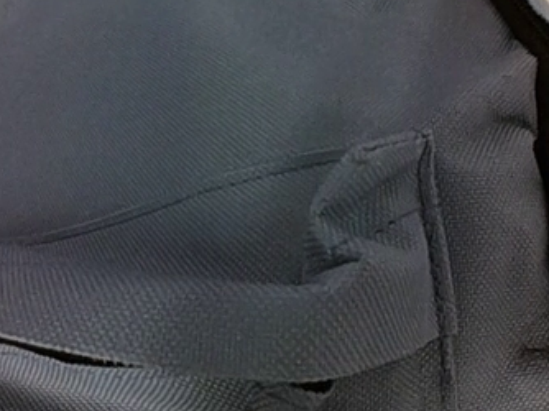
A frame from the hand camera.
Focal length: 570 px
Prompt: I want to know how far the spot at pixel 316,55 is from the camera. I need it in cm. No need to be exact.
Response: Depth: 18 centimetres.

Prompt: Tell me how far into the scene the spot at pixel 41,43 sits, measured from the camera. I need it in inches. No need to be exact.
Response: 9 inches from the camera.

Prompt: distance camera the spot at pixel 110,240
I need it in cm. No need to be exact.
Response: The spot at pixel 110,240 sits about 18 centimetres away.

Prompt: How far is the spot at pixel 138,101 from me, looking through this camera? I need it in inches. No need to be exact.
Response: About 8 inches.

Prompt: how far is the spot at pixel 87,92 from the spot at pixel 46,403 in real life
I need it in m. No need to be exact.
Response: 0.12 metres or so.

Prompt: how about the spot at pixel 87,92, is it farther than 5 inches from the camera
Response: yes

